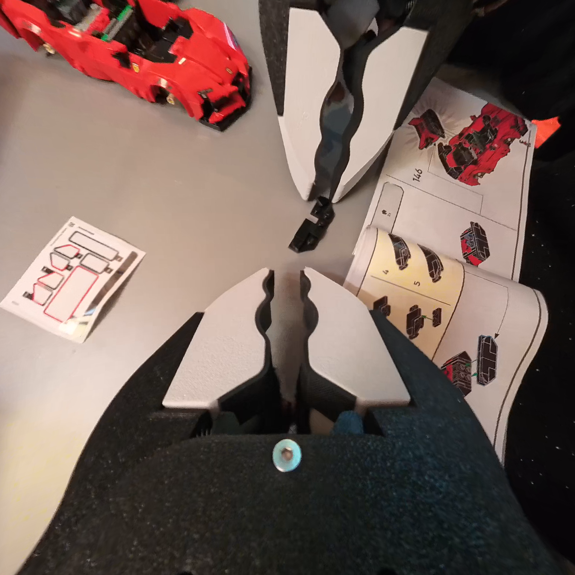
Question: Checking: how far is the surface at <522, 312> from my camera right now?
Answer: The depth of the surface at <522, 312> is 6.1 in.

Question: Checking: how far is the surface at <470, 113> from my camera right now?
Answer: The depth of the surface at <470, 113> is 8.6 in.

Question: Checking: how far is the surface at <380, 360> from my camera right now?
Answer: The depth of the surface at <380, 360> is 2.9 in.

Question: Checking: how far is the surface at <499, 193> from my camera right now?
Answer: The depth of the surface at <499, 193> is 7.9 in.

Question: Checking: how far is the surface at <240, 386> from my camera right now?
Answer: The depth of the surface at <240, 386> is 2.7 in.

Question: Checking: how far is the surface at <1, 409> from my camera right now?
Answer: The depth of the surface at <1, 409> is 5.2 in.

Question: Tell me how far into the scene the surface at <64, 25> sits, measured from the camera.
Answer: In camera coordinates, the surface at <64, 25> has a depth of 6.1 in.

